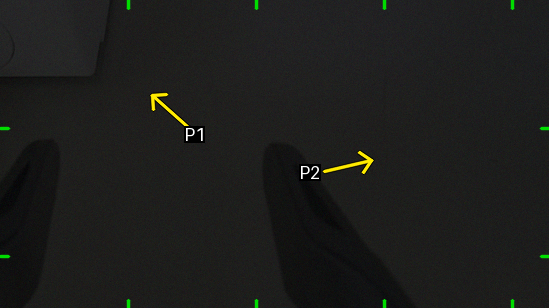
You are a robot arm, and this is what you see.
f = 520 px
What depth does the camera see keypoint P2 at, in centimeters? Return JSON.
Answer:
{"result_cm": 39.7}
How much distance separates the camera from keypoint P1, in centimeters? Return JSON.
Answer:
{"result_cm": 40.4}
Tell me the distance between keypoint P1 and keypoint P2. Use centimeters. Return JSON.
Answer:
{"result_cm": 16.7}
